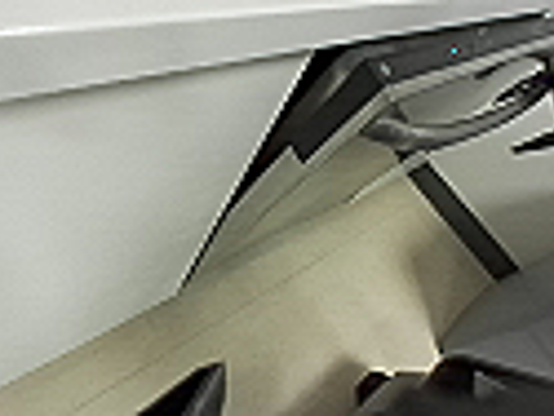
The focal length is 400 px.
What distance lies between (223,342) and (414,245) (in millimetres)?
821

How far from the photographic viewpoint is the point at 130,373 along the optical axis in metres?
0.919

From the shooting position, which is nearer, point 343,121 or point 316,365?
point 343,121

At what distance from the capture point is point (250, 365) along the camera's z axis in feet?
3.393

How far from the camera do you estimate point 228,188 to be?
18.55 inches

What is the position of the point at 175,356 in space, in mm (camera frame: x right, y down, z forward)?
(-246, 360, 973)

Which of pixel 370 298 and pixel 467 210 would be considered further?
pixel 467 210

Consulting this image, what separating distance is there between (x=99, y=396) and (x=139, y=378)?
0.087 metres

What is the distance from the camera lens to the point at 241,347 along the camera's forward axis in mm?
1047

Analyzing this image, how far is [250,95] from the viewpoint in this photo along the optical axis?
14.88 inches

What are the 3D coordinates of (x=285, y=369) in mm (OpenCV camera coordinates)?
(24, 429, 1063)

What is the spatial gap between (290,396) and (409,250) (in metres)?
0.713

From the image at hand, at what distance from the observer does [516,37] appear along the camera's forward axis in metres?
0.545

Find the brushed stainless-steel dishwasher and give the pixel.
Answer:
(374,165)

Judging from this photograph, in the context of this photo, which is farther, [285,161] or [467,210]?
[467,210]

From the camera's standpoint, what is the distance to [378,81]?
0.382m

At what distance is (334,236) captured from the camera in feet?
4.469

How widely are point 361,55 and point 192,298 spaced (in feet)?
2.730
